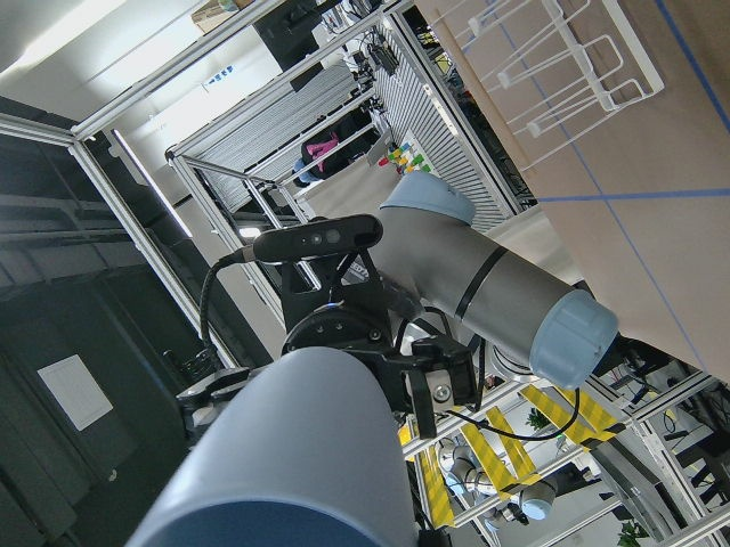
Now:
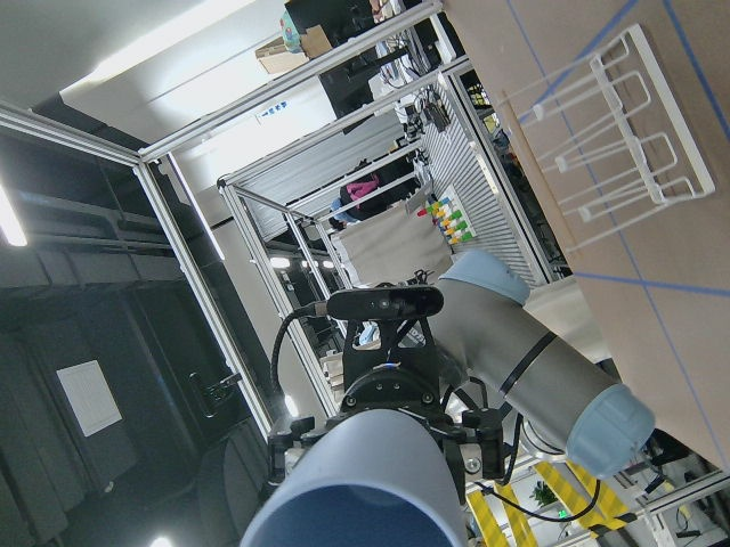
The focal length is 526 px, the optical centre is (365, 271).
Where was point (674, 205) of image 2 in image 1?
[625, 109]
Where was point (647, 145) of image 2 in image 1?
[591, 49]
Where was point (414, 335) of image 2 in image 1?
[359, 271]
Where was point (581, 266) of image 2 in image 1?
[540, 188]
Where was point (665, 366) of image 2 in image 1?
[634, 278]
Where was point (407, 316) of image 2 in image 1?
[344, 249]
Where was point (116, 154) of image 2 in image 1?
[48, 135]
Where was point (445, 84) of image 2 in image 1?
[388, 24]
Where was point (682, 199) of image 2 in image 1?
[633, 102]
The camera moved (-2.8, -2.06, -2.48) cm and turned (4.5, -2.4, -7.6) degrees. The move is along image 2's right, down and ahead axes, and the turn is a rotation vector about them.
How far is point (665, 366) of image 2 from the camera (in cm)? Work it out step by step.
Match in image 1: (634, 278)
Lens distortion: small
Without the rotation = (634, 278) rotated by (-4.5, 2.4, 7.6) degrees = (658, 358)
Parallax in y = 358 - 366 = -8 px, too small to triangulate
Depth ~ 105.0 cm
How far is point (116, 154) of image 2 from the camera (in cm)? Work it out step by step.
Match in image 1: (48, 135)
Lens distortion: small
Without the rotation = (48, 135) rotated by (-4.5, 2.4, 7.6) degrees = (100, 143)
Parallax in x = 100 - 116 = -16 px
Pixels from centre = 100 - 365 = -265 px
Depth = (focal length * move right - pixels from centre * move ahead) / parallax = (526 * (-2.8) - (-265) * (-2.48)) / (-16) = (-1472.8 - 657.2) / (-16) = -2130 / (-16) = 133.1 cm
